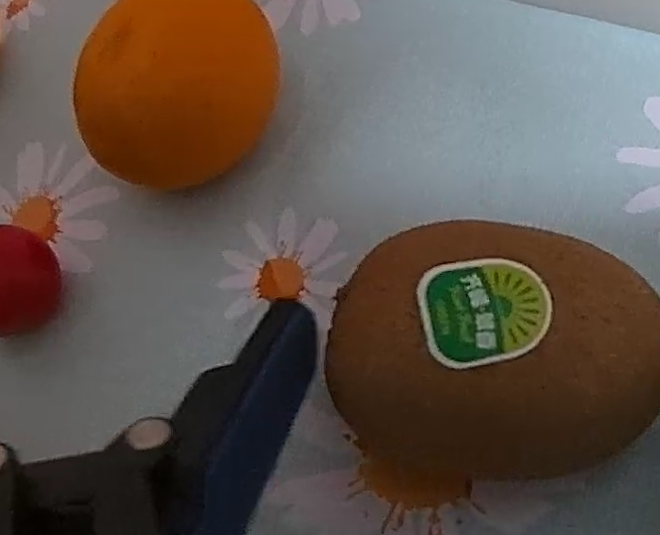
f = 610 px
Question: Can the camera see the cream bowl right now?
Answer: Nope.

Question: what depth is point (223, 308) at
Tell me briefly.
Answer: From where the picture was taken, point (223, 308) is about 14.5 cm away.

